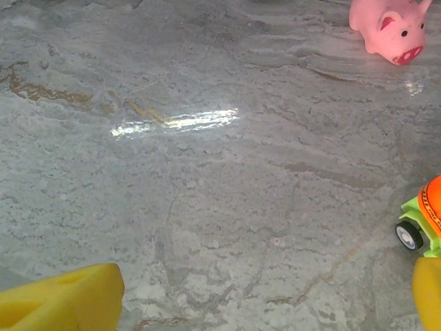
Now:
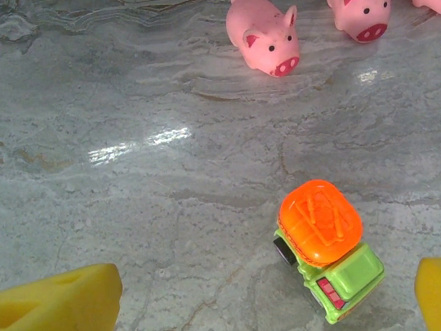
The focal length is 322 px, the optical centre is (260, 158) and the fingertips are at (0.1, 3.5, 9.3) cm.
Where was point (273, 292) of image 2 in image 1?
[391, 276]
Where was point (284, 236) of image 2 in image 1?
[425, 219]
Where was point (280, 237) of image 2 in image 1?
[409, 220]
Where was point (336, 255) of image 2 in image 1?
out of view
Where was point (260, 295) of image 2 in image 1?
[377, 276]
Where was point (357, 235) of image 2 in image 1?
out of view
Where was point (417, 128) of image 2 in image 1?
out of view
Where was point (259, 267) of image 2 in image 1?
[377, 249]
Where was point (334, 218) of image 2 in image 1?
out of view
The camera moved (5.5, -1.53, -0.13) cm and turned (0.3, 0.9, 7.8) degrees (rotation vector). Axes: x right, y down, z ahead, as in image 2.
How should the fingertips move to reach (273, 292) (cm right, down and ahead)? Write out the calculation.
Match in image 1: (391, 276)
Lens distortion: small
With the camera's turn undone = (391, 276) rotated by (-0.3, -0.9, -7.8) degrees = (400, 259)
Shift in x = 400 − 273 = 127 px
Pixels from centre = 400 − 260 = 140 px
Depth = (focal length × move right − pixels from centre × move ahead) ÷ shift = (322 × 5.5 − 140 × (-0.13)) ÷ 127 = (1771 − (-18.2)) ÷ 127 = 1789.2 ÷ 127 = 14.1 cm
Right of the camera = (x − centre x) × depth ÷ focal length = (273 − 260) × 14.1 ÷ 322 = 0.6 cm
Down from the camera = (y − centre y) × depth ÷ focal length = (292 − 158) × 14.1 ÷ 322 = 5.9 cm
From the fingertips = (right, down, depth) − fingertips = (0.6, 5.9, 14.1) − (0.1, 3.5, 9.3) = (0.5, 2.4, 4.8) cm
Between the fingers? no
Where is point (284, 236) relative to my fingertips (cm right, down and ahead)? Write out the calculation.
Match in image 1: (425, 219)
Lens distortion: small
With the camera's turn undone = (425, 219) rotated by (-0.3, -0.9, -7.8) degrees = (426, 198)
Shift in x = 426 − 284 = 142 px
Pixels from centre = 426 − 260 = 166 px
Depth = (focal length × move right − pixels from centre × move ahead) ÷ shift = (322 × 5.5 − 166 × (-0.13)) ÷ 142 = (1771 − (-21.58)) ÷ 142 = 1792.58 ÷ 142 = 12.6 cm
Right of the camera = (x − centre x) × depth ÷ focal length = (284 − 260) × 12.6 ÷ 322 = 0.9 cm
Down from the camera = (y − centre y) × depth ÷ focal length = (236 − 158) × 12.6 ÷ 322 = 3.1 cm
From the fingertips = (right, down, depth) − fingertips = (0.9, 3.1, 12.6) − (0.1, 3.5, 9.3) = (0.8, -0.4, 3.3) cm
Between the fingers? no
